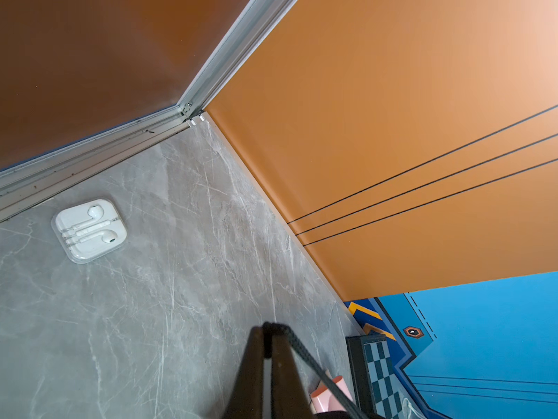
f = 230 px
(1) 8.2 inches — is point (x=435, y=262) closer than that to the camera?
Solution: No
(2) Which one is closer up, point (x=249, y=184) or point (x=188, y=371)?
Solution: Point (x=188, y=371) is closer.
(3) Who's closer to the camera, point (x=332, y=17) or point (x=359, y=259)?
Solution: Point (x=332, y=17) is nearer the lens.
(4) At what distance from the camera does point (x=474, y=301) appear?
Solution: I'd say 20.9 inches.
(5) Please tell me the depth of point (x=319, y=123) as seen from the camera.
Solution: About 17.4 inches from the camera.
